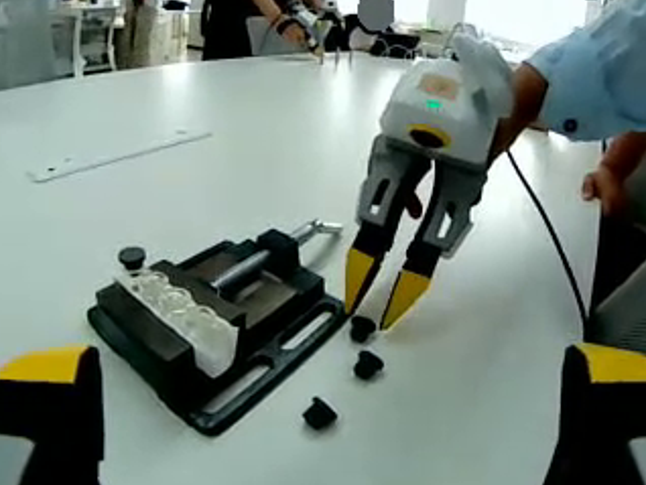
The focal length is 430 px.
Is it point 474,250 or point 632,325 that's farther from the camera?
[A] point 474,250 [B] point 632,325
[A] point 474,250
Let me know the depth of point 512,193.
[A] 1055 millimeters [B] 558 millimeters
[B] 558 millimeters
Along the viewing direction, how far away is point 541,29?
[A] 7003 millimeters [B] 2113 millimeters [C] 1161 millimeters [D] 3847 millimeters
[D] 3847 millimeters
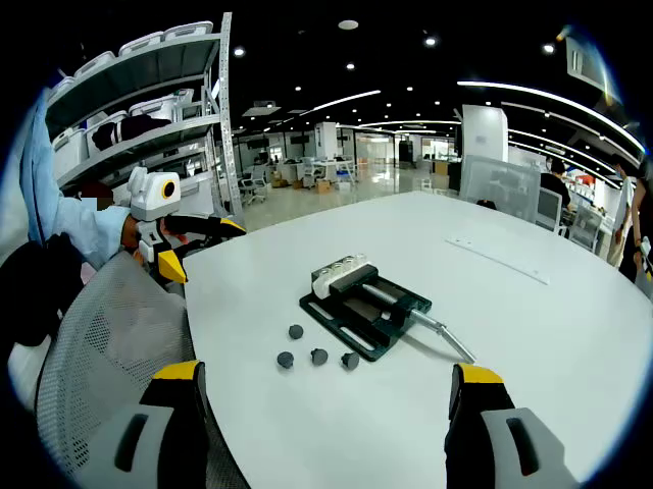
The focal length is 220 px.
Is it point 476,250 or point 329,189 that's farther from the camera?
[A] point 329,189 [B] point 476,250
[A] point 329,189
Let me know the depth of point 207,364.
[A] 709 millimeters [B] 390 millimeters [C] 215 millimeters [D] 1287 millimeters
[C] 215 millimeters
Along the viewing direction, how far away is point 302,265?
[A] 211 millimeters [B] 428 millimeters [C] 1748 millimeters [D] 865 millimeters
[B] 428 millimeters
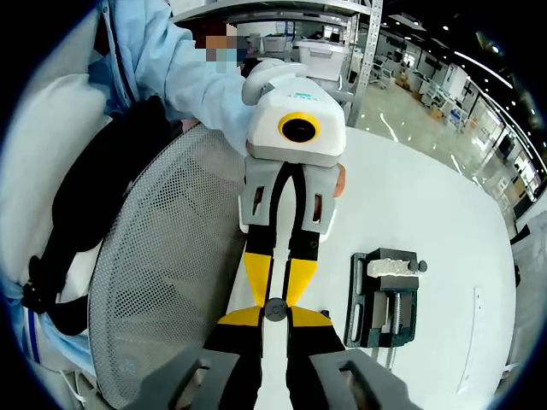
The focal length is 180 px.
Is it point 148,274 or point 255,92 that's farther from the camera?
[A] point 148,274 [B] point 255,92
[A] point 148,274
Let me know the depth of point 226,214.
[A] 2347 millimeters [B] 289 millimeters [C] 1167 millimeters [D] 580 millimeters
[B] 289 millimeters
Along the viewing direction, how far away is point 179,201?
[A] 135 millimeters [B] 369 millimeters [C] 81 millimeters [D] 223 millimeters
[D] 223 millimeters
